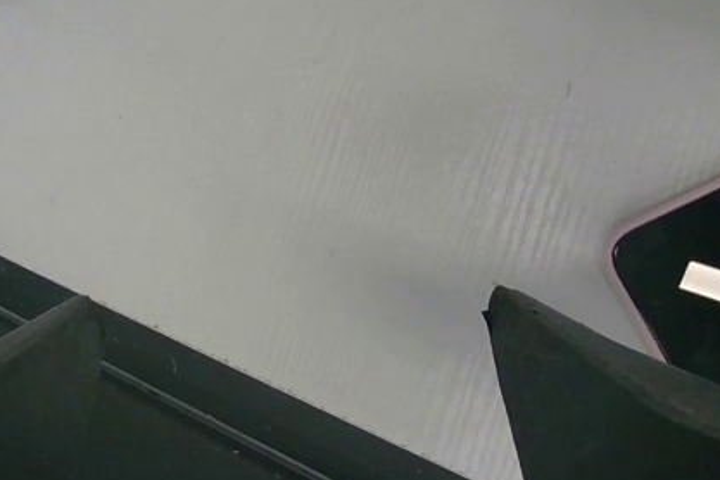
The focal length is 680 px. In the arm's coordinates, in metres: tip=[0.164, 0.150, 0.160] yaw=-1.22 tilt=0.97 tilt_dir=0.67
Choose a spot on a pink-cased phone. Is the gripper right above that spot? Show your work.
Pink-cased phone: at (665, 208)
Spot straight below the gripper: (445, 272)
Gap right in the image ≈ 0.082 m
Gap up in the image ≈ 0.024 m
Image right, in the arm's axes = (cos(yaw), sin(yaw)) = (cos(-1.22), sin(-1.22)) = (0.344, -0.939)
Image up, in the arm's axes = (-sin(yaw), cos(yaw)) = (0.939, 0.344)
Move = gap right × image right + gap up × image up = 0.082 × (0.344, -0.939) + 0.024 × (0.939, 0.344) = (0.051, -0.069) m
New position = tip + move = (0.164, 0.150) + (0.051, -0.069) = (0.215, 0.081) m
Distance to move = √(0.051² + (-0.069)²) = 0.086 m
Lined up (within 0.02 m)? 0.086 ≥ 0.02, so no
